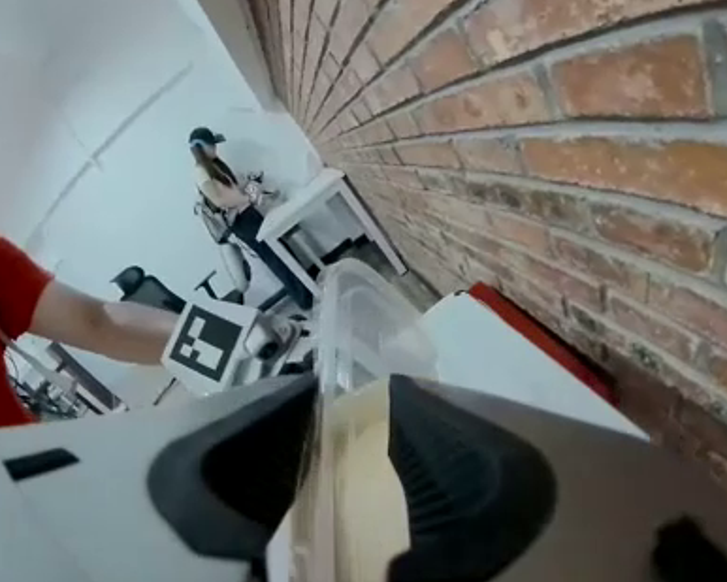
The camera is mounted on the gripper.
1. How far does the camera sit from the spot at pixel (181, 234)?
2250 mm
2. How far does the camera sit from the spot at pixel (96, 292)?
2320 mm
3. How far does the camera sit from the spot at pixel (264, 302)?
2638 mm
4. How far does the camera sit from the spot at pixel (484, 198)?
371 mm
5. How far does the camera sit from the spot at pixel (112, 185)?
1905 mm
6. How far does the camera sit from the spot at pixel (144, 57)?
1483 mm
